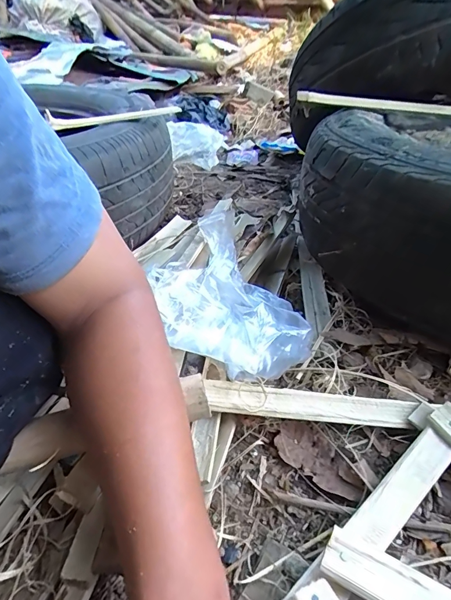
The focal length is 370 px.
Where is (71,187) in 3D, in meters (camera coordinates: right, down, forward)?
(-0.099, -0.073, 0.238)

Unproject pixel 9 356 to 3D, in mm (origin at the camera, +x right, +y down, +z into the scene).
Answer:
(-143, 38, 245)

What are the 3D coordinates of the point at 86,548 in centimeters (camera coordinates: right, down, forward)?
(-9.8, 17.5, 25.9)

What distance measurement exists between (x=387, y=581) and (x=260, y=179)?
0.824 m

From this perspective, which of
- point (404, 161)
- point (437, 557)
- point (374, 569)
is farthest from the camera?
point (404, 161)

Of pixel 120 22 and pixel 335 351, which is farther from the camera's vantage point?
pixel 120 22

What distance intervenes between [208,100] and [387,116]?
3.244ft

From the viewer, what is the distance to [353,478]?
316mm

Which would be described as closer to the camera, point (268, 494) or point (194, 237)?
point (268, 494)

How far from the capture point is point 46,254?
0.734 feet

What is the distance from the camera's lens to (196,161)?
1017 millimetres

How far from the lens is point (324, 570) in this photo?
24.2 centimetres

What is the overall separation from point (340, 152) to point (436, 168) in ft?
0.373

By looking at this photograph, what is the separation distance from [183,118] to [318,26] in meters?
0.506

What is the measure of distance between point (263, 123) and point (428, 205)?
1203 millimetres

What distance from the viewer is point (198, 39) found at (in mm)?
1951

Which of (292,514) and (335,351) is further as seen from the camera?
(335,351)

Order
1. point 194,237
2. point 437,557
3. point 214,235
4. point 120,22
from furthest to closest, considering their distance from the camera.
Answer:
point 120,22 > point 194,237 > point 214,235 > point 437,557

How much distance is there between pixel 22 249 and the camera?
8.51 inches

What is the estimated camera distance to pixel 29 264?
22.2cm

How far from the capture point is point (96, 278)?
254 mm

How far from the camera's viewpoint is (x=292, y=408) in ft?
1.127

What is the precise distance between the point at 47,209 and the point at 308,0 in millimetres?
2784
